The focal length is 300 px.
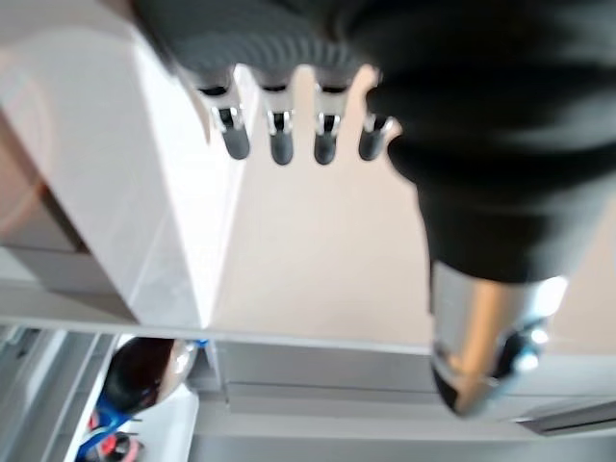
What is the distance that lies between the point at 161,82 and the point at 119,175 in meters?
0.049

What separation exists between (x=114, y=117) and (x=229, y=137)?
0.055m

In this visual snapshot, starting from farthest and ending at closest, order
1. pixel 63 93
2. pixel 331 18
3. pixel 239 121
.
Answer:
1. pixel 239 121
2. pixel 63 93
3. pixel 331 18

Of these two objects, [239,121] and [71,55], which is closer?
[71,55]

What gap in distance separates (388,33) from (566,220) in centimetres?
5.2

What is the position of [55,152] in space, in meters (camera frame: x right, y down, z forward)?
(-0.111, -0.041, 0.130)

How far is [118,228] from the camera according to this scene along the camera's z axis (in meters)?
0.170

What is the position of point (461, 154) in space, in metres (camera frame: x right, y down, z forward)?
(0.030, -0.019, 0.062)

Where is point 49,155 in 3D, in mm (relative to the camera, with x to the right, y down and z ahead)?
(-115, -40, 131)

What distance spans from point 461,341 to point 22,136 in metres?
0.184

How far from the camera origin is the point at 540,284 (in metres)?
0.074

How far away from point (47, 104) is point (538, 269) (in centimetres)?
16.8

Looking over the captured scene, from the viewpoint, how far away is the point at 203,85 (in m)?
0.125

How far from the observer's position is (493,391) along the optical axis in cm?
10.4

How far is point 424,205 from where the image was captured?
0.250 feet

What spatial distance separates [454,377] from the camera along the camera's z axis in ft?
0.353

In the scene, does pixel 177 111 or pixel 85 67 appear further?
pixel 177 111

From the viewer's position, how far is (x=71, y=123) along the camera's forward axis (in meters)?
0.119

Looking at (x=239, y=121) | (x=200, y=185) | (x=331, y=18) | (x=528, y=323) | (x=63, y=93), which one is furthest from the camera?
(x=200, y=185)

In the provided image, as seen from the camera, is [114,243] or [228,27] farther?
[114,243]

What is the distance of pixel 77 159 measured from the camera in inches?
5.21

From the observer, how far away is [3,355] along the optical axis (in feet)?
1.299
